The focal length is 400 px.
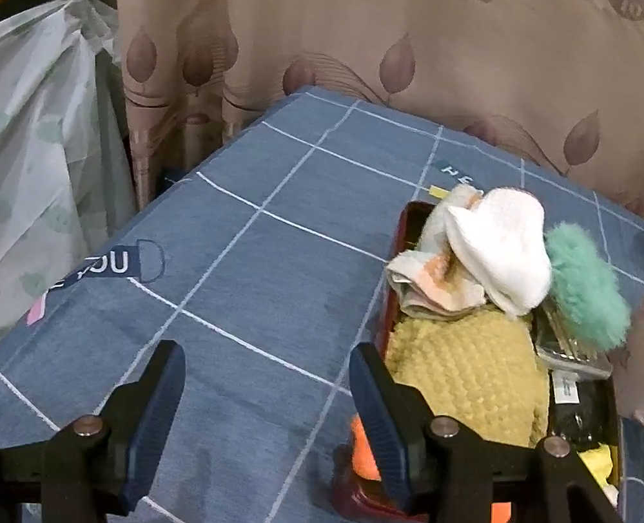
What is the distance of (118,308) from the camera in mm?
257

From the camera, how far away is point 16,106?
43.7cm

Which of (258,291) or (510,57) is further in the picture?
(510,57)

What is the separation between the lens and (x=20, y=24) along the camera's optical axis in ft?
1.294

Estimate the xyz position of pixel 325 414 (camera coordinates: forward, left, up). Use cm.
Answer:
(23.4, -0.4, -9.5)

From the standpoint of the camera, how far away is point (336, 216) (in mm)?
362

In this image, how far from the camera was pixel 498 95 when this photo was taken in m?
0.460

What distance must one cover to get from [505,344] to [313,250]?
179 mm

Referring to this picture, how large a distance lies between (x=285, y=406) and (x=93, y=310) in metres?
0.153

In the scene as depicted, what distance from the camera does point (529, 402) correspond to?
0.595 ft

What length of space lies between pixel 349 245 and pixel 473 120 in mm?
308

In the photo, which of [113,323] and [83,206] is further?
[83,206]

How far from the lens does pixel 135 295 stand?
0.267 metres

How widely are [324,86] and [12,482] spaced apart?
1.950 ft

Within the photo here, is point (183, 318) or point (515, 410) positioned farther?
point (183, 318)

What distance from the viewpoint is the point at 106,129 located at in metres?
0.616

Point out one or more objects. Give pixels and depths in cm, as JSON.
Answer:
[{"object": "fluffy green scrunchie", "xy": [585, 287], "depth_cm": 20.0}, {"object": "dark red tray", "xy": [403, 228], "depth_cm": 29.0}, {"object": "yellow knitted duck toy", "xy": [466, 368], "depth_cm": 18.7}, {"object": "white sock", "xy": [505, 242], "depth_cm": 21.9}, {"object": "folded cloth", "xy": [421, 284], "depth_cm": 22.6}]

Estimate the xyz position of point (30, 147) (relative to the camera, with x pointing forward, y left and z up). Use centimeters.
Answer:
(48.0, 45.4, 17.8)
